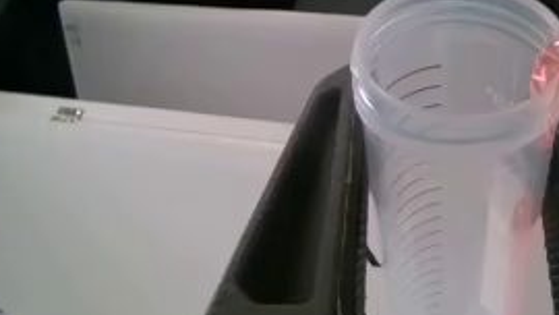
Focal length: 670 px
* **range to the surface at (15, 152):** 114.9cm
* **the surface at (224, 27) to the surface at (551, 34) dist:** 110.3cm
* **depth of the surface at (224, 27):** 117.7cm
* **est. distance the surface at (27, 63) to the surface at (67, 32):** 229.7cm
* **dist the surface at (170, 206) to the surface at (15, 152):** 28.6cm
